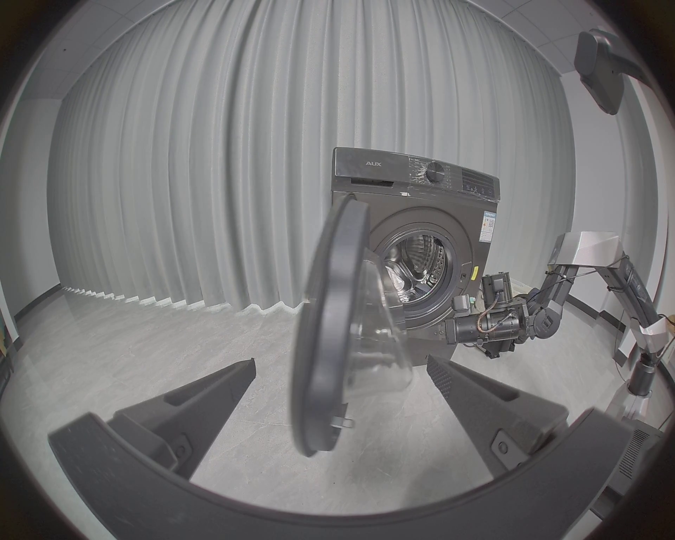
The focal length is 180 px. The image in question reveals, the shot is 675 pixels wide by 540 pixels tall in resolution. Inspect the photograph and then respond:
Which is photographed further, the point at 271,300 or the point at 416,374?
the point at 271,300

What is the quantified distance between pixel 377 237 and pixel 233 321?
3.322ft

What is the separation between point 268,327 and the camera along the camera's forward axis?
102.3cm

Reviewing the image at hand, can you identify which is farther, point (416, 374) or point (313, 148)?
point (313, 148)

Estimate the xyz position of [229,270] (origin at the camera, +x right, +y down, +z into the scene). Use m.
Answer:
(-0.660, 0.002, 1.035)

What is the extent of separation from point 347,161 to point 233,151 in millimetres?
821

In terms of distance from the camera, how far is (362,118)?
814mm

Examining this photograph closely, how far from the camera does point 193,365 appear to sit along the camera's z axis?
26.66 inches

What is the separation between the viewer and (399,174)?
1.530 ft

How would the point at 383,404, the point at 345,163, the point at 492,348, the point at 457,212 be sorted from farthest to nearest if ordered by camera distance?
the point at 492,348, the point at 383,404, the point at 457,212, the point at 345,163

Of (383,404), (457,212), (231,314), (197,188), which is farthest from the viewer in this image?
(231,314)

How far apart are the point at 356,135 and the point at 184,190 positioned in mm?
1062

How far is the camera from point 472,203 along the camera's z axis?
0.501 meters

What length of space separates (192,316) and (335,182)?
4.105ft

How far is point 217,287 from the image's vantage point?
1125mm

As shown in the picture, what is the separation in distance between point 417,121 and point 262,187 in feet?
3.252

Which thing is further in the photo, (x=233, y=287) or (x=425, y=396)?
(x=233, y=287)

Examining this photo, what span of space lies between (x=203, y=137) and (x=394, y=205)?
115.3 centimetres

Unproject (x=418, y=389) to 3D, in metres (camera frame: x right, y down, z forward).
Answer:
(0.343, 0.505, 0.650)

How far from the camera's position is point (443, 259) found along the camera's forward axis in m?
0.618

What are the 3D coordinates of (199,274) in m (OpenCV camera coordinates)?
(-0.896, 0.029, 1.026)

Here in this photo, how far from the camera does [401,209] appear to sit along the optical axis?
0.509 metres

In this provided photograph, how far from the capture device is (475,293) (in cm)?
62.8
